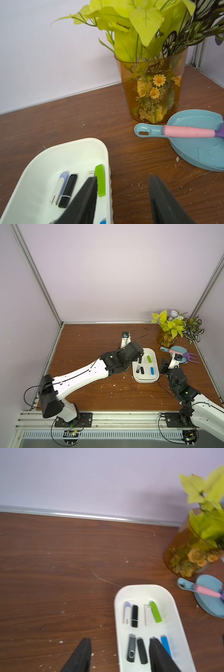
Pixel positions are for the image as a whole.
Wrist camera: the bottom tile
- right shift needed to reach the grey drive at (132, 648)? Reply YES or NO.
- YES
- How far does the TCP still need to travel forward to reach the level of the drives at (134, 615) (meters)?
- 0.197m
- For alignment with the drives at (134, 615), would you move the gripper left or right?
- Right
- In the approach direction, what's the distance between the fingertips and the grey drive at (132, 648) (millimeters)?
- 135mm
